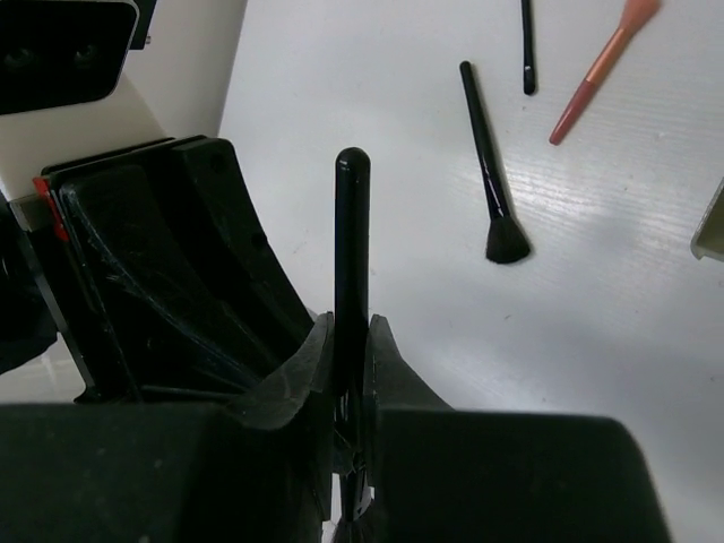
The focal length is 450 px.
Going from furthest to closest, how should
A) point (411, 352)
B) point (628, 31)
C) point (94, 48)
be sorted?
point (411, 352)
point (628, 31)
point (94, 48)

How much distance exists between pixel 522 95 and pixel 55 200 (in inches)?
13.97

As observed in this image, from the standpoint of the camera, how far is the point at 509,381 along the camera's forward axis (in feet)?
1.254

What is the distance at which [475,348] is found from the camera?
40.4 centimetres

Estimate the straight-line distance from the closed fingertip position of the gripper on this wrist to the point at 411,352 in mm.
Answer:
314

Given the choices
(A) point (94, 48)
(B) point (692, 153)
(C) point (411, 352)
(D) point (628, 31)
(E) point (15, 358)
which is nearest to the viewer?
(A) point (94, 48)

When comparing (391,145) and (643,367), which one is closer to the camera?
(643,367)

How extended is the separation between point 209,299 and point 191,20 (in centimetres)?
68.8

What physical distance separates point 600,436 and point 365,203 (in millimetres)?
82

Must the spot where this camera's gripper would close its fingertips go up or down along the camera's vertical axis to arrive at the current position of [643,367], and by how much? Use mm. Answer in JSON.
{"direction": "down", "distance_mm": 52}

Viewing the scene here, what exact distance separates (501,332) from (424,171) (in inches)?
6.81

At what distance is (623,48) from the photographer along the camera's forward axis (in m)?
0.323

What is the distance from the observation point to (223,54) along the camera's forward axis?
2.356 feet

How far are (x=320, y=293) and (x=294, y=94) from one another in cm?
26.6

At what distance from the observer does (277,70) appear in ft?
2.003

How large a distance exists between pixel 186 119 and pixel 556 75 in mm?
587

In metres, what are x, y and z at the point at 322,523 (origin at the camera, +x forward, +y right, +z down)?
(0.076, -0.008, 0.044)

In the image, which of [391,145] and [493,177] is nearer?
[493,177]

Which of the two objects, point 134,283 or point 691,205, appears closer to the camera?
point 134,283

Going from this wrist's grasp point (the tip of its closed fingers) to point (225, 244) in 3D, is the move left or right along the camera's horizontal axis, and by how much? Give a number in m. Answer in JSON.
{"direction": "left", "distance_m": 0.047}

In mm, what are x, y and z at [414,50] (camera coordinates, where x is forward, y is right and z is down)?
(454, 44, -224)

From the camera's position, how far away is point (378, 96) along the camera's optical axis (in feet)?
1.594

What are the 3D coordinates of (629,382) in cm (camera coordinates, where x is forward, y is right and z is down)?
(32.0, 18.7, 8.3)

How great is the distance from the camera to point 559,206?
35.5 cm

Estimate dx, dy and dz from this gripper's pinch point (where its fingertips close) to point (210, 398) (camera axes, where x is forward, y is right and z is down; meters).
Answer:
(0.006, -0.051, 0.027)

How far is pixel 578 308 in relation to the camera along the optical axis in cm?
34.5

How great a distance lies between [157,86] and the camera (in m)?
0.675
